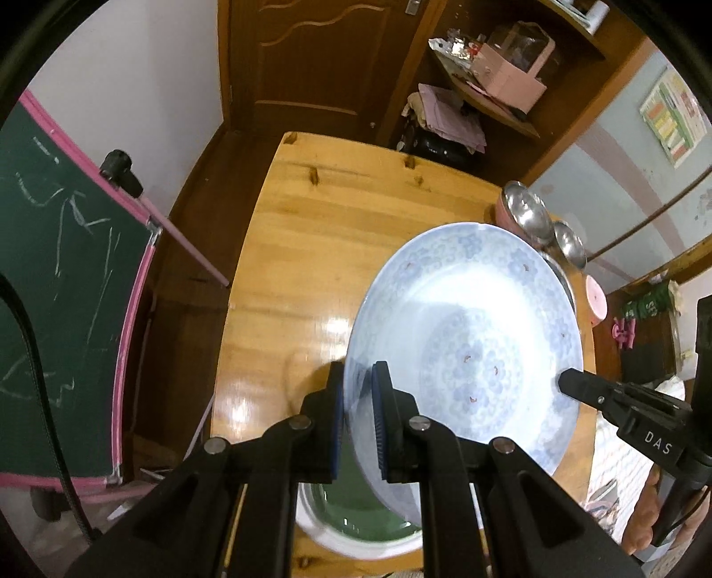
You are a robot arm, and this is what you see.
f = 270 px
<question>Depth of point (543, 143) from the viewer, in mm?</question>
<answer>~574 mm</answer>
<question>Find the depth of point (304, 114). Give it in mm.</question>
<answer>~1164 mm</answer>
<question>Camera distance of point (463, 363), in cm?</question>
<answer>~14.7 cm</answer>
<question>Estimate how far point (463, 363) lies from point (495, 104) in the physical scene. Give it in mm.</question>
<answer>~847 mm</answer>
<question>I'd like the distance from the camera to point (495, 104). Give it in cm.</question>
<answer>~58.1 cm</answer>
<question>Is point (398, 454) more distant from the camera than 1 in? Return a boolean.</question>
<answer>True</answer>
